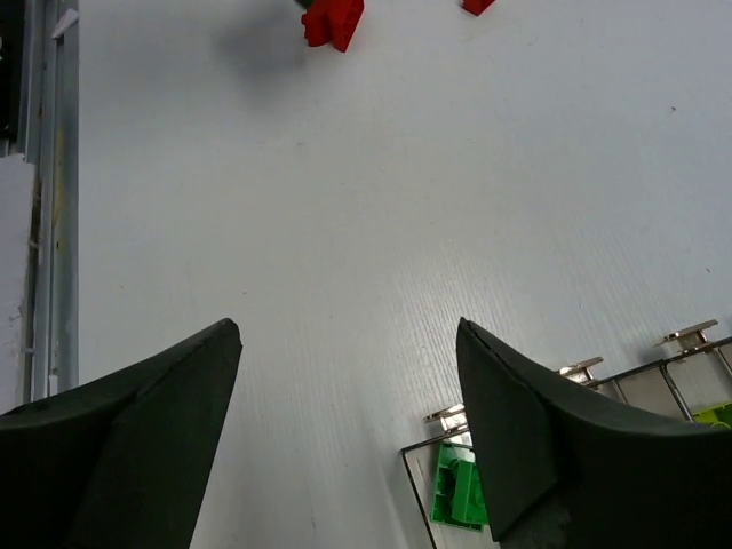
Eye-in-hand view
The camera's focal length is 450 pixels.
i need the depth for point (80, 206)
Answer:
~0.392 m
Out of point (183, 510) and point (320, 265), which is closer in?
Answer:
point (183, 510)
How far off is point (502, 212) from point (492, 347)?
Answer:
~0.269 m
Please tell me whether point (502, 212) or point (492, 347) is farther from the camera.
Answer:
point (502, 212)
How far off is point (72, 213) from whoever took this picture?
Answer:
~0.392 m
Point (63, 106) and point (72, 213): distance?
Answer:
~0.128 m
